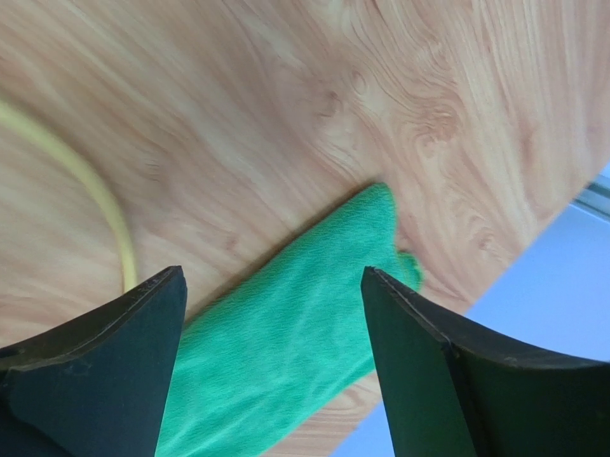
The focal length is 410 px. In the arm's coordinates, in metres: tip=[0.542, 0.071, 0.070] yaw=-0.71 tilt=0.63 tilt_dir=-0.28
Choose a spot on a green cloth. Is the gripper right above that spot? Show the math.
Green cloth: pixel (274, 353)
Where the gripper would land: (220, 218)
Error right in the picture ≈ 0.020 m
Error up in the picture ≈ -0.100 m
Picture right, in the arm's axes = (cos(yaw), sin(yaw)) = (cos(-0.71), sin(-0.71)) = (0.758, -0.652)
Picture up, in the arm's axes = (-sin(yaw), cos(yaw)) = (0.652, 0.758)
Move = error right × picture right + error up × picture up = 0.020 × (0.758, -0.652) + (-0.100) × (0.652, 0.758) = (-0.050, -0.089) m
New position = tip + move = (0.542, 0.071) + (-0.050, -0.089) = (0.492, -0.018) m
Distance to move = √((-0.050)² + (-0.089)²) = 0.102 m
Lined up (within 0.02 m)? 0.102 ≥ 0.02, so no
